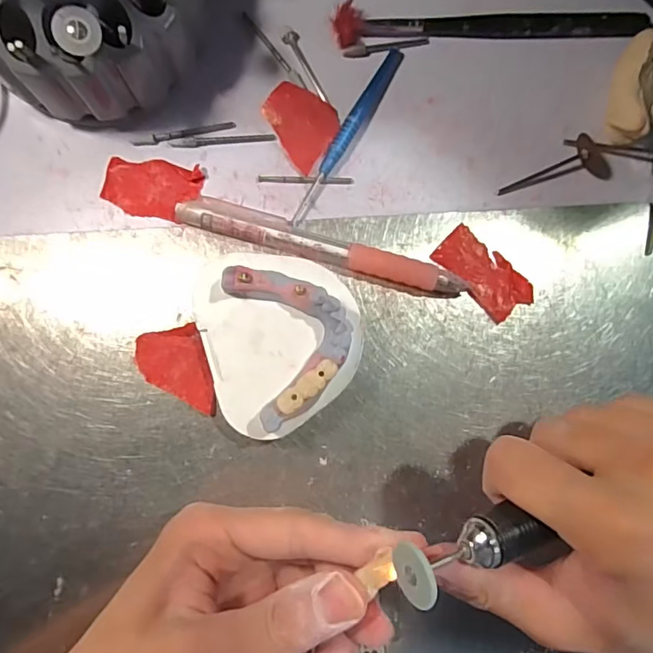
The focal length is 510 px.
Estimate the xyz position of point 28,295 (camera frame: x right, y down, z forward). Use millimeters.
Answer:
(-135, -14, 233)

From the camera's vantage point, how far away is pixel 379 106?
249 millimetres

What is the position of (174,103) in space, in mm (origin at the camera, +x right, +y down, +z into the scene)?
(-71, -104, 242)

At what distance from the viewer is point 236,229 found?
0.23 m

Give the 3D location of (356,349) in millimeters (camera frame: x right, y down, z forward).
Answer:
(13, 10, 221)

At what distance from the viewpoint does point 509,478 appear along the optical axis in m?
0.17

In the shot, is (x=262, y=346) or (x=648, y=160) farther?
(x=648, y=160)

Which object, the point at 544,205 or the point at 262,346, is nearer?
the point at 262,346

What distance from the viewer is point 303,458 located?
0.751 feet

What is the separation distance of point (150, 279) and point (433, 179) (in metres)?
0.14

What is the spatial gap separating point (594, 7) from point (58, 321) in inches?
11.51

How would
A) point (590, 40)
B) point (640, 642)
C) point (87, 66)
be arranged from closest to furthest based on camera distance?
point (640, 642) < point (87, 66) < point (590, 40)

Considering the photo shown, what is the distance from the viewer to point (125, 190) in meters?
0.24

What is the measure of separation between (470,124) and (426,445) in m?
0.15

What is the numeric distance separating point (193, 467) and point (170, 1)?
0.19 metres

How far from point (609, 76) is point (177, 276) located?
8.85 inches

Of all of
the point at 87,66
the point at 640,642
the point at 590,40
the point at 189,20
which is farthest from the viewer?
the point at 590,40

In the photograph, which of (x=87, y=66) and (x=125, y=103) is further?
(x=125, y=103)

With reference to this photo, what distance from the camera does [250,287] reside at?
213 millimetres

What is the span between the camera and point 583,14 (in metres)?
0.25

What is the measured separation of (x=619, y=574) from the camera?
0.15 meters

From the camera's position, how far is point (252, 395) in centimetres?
21.8

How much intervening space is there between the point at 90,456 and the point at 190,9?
195mm
